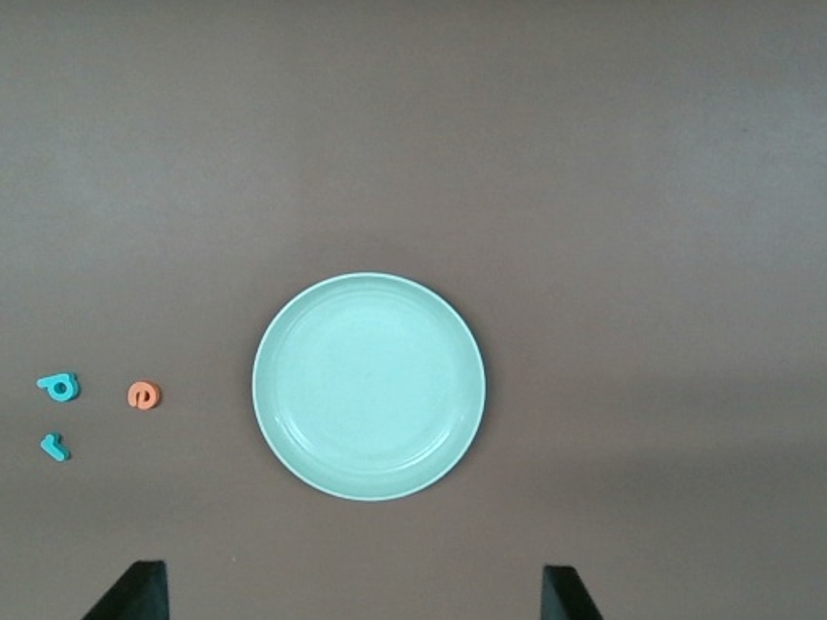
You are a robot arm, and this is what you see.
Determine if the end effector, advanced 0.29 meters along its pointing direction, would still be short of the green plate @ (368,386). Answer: yes
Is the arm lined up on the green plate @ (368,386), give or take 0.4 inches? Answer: no
